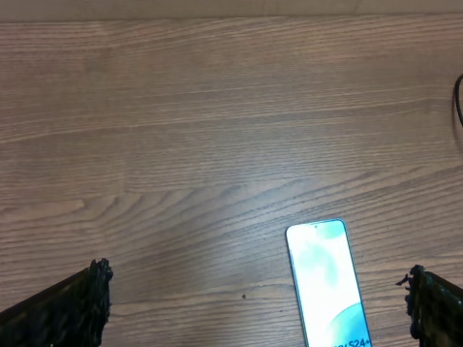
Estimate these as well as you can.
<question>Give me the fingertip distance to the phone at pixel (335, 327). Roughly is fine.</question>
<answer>31 cm away.</answer>
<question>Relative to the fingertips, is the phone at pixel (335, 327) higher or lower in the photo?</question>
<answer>The phone at pixel (335, 327) is lower in the photo.</answer>
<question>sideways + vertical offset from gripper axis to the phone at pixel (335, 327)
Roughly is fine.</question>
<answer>Move 8 cm right and 25 cm down.</answer>
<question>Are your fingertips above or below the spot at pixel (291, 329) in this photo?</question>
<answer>In the photo, the fingertips are above the spot at pixel (291, 329).</answer>
